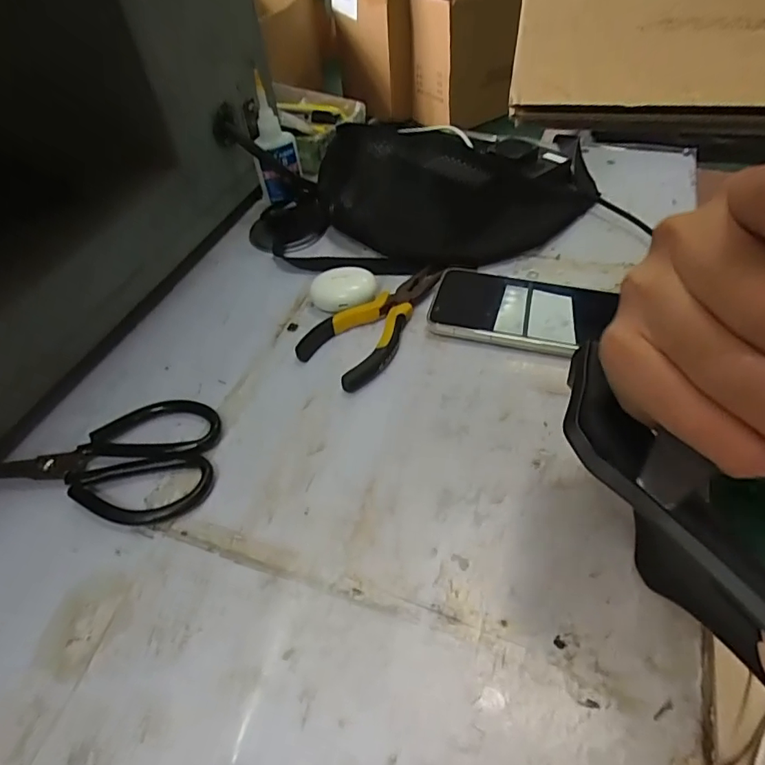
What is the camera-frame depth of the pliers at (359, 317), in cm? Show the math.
Edge pixels: (306, 362), (427, 268)
Real span parallel to the image plane ≈ 13.2 cm
Span in the image = √((427 − 306)² + (362 − 268)²) = 153 px
Focal length ≈ 510 px
Distance from the camera = focal length × real span ÷ span in the image = 510 × 13.2 ÷ 153 = 44.0 cm
